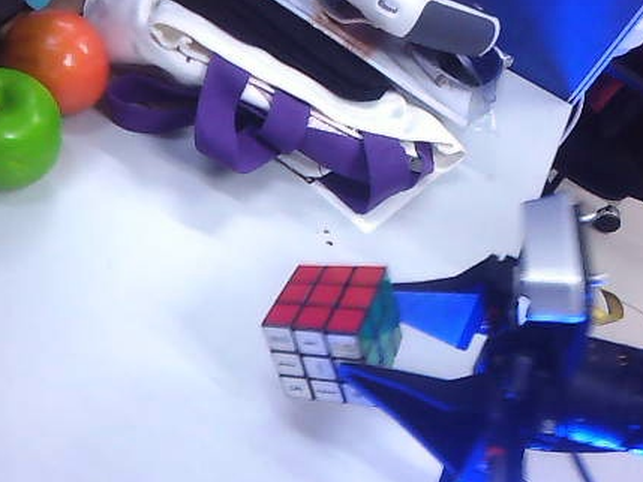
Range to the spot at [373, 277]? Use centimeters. approx. 38 centimeters
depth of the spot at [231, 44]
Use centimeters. approx. 53 centimeters
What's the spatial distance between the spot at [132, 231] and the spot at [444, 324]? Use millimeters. approx. 233 millimeters
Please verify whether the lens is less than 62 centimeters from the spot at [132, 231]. yes
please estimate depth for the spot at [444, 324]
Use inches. approx. 16 inches
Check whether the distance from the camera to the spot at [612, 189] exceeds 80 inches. no
